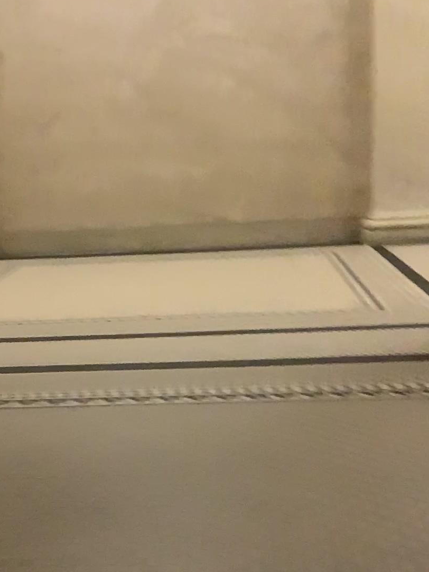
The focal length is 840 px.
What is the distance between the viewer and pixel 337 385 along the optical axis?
3.80 metres

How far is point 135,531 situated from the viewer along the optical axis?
2.43 metres

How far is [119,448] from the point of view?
309 centimetres

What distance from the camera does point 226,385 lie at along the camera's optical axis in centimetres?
384

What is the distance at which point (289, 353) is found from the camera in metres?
4.33

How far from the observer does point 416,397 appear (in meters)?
3.62

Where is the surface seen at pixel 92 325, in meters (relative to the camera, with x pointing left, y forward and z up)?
(0.70, 4.78, -0.23)

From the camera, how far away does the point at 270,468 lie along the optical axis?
114 inches

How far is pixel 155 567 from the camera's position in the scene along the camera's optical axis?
2.22 meters

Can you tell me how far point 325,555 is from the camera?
7.46ft
